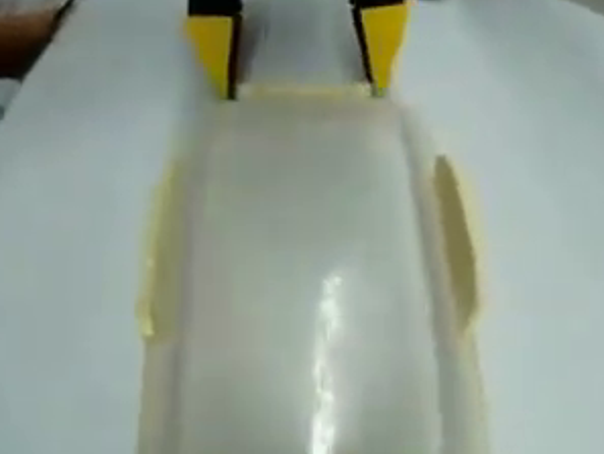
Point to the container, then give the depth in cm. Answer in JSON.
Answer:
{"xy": [308, 316], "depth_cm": 14.2}

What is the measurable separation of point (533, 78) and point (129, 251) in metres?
0.256

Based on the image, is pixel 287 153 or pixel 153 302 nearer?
pixel 153 302

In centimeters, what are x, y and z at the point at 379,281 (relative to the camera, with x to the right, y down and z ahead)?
(2.8, 2.0, 15.4)

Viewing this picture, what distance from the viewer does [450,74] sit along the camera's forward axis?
9.23 inches

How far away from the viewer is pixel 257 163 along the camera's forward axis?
190mm

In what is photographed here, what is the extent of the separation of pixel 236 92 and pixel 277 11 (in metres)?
0.100

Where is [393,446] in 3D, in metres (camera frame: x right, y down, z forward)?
(0.029, 0.067, 0.118)

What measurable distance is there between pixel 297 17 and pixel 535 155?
172 mm

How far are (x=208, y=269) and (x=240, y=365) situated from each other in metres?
0.038

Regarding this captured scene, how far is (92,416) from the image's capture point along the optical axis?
129 millimetres

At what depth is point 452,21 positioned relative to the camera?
275mm

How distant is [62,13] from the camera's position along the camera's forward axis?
12.31 inches

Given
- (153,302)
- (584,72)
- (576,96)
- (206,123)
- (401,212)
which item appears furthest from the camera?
(584,72)

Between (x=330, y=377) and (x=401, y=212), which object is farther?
(x=401, y=212)

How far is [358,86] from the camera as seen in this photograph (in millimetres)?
223

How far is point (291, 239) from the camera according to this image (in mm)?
162

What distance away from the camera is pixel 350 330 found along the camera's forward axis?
0.139m
